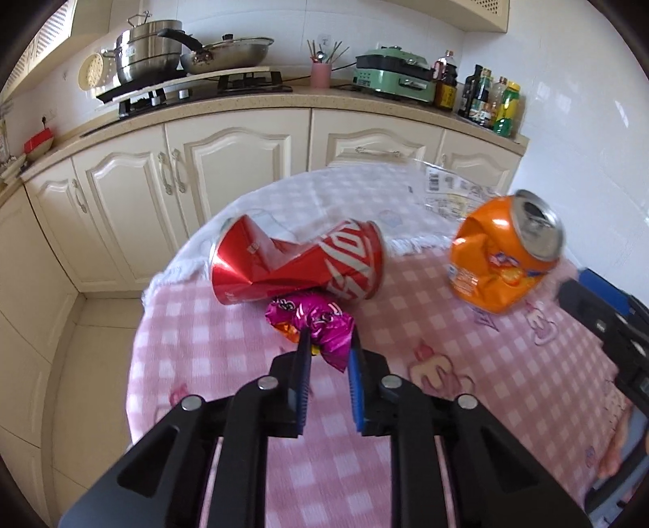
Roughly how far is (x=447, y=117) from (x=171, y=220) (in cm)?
94.2

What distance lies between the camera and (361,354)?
0.094 meters

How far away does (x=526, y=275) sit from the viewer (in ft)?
0.536

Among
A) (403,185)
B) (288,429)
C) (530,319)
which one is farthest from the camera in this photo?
(403,185)

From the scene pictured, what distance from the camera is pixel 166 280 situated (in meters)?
0.178

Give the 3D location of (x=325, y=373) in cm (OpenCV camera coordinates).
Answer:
(-0.1, 6.1, 14.2)

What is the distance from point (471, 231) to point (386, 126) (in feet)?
1.909

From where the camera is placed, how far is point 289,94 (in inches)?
20.09

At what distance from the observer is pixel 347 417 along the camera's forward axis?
123mm

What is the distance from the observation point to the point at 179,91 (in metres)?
0.499

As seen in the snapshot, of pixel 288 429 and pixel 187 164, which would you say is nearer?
pixel 288 429

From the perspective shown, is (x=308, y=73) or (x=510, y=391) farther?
(x=308, y=73)

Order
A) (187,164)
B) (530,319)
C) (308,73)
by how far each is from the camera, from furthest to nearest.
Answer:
1. (308,73)
2. (187,164)
3. (530,319)

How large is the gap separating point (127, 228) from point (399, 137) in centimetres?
96.4

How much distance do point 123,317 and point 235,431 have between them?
4.142 feet

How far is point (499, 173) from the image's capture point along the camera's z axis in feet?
2.459

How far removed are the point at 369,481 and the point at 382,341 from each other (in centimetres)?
9.2

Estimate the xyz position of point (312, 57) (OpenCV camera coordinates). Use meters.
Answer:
(-0.060, -0.883, 0.744)

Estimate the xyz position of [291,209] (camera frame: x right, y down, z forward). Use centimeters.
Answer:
(-3.7, -6.7, 26.2)

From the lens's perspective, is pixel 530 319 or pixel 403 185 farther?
pixel 403 185

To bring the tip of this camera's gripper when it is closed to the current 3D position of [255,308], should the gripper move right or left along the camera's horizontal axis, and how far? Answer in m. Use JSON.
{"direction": "left", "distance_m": 0.050}

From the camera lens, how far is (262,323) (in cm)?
16.3

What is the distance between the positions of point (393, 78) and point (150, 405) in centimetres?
91.2

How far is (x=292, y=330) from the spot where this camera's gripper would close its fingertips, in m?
0.019

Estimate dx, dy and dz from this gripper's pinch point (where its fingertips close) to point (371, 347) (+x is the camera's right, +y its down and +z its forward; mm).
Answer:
(30, 15, 27)

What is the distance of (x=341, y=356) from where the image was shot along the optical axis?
0.109 meters

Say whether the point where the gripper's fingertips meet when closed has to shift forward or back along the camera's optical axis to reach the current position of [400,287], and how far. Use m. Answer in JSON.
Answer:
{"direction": "forward", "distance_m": 0.067}
